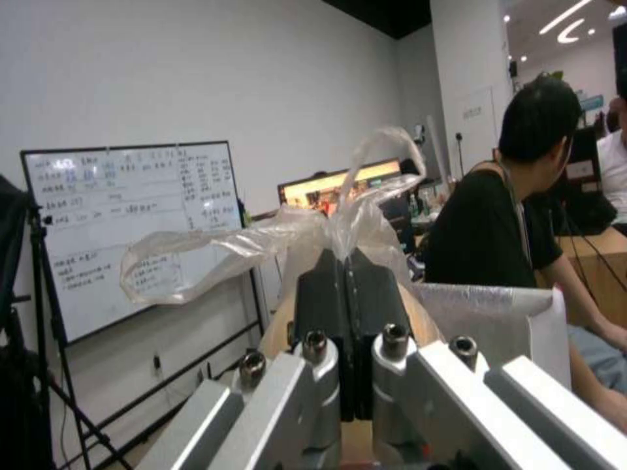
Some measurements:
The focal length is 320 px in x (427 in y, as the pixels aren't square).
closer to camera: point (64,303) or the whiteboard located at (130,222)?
Point (64,303)
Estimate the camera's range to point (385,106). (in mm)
5488 millimetres
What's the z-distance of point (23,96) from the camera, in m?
1.881 metres
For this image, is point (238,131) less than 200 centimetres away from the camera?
No
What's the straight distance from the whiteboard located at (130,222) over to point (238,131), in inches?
50.2 inches
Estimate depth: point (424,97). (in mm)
5481 millimetres
